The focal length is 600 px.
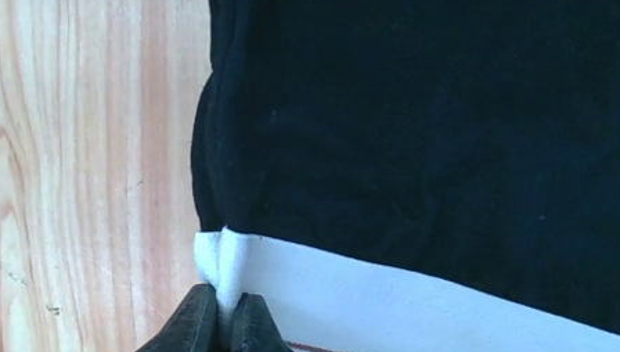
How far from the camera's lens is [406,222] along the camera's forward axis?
0.545 ft

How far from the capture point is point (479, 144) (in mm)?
165

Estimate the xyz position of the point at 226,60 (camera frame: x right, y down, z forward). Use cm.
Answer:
(-2.3, -3.2, 16.6)

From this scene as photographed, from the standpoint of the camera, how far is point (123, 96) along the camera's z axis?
179mm

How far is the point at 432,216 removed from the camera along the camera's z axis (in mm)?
166

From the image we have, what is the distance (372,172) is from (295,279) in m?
0.036

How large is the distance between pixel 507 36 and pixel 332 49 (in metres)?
0.045

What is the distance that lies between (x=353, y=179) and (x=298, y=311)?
0.130 ft

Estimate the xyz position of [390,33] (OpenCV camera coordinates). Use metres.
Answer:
(0.021, -0.038, 0.166)

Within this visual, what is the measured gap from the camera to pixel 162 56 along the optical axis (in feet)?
0.584

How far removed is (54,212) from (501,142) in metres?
0.135

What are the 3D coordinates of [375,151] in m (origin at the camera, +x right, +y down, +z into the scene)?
(0.018, -0.006, 0.166)

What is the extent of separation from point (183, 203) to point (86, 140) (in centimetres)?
3.6

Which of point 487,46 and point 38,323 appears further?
point 38,323

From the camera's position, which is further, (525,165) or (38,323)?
(38,323)

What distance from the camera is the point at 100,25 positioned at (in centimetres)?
17.8

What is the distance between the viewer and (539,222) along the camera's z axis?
0.164 m

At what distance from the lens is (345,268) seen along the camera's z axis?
166mm

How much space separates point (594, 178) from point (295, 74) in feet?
0.275

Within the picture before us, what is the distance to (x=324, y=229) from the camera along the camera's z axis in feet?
0.544
